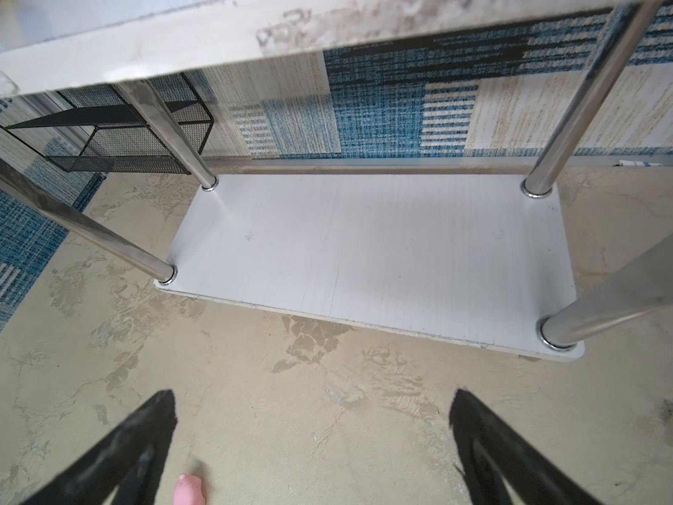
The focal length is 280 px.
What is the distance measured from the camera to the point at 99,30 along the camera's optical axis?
0.08 m

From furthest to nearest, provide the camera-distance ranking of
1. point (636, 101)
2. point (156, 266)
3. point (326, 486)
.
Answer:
1. point (636, 101)
2. point (156, 266)
3. point (326, 486)

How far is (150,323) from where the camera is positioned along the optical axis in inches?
17.21

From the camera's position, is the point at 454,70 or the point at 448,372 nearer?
the point at 448,372

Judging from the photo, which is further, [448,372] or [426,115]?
[426,115]

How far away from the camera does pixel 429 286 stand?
0.32 meters

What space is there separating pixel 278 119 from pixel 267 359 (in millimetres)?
385

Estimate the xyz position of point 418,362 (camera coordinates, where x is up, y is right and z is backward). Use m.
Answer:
(-0.121, 0.095, -0.348)

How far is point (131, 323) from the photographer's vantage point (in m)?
0.44

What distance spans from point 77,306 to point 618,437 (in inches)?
30.07

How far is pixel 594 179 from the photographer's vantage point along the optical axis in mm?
413

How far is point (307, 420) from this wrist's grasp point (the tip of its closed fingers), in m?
0.28

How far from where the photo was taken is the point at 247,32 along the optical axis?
0.08 m

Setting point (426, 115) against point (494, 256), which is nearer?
point (494, 256)

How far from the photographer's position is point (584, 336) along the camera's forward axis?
23.9cm

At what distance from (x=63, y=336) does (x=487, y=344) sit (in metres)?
0.64

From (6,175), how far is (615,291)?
46.0 centimetres

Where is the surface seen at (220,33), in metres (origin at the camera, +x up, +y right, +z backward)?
(0.059, -0.033, -0.078)

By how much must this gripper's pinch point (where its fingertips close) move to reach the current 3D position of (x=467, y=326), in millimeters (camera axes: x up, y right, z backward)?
(-19, 137, -199)

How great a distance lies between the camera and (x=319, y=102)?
0.47 metres

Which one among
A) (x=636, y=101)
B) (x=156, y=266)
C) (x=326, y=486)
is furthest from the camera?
(x=636, y=101)

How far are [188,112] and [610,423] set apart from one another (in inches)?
27.67

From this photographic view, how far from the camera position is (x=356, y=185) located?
1.311 feet

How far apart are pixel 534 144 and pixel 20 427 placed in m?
0.88

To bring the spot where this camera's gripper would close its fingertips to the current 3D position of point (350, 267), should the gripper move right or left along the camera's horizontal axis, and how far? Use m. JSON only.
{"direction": "right", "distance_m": 0.024}

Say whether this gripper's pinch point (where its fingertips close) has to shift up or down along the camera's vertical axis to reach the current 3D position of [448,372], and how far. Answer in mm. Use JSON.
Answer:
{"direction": "down", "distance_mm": 79}

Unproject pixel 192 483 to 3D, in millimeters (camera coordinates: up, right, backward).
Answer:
(-244, -164, -311)
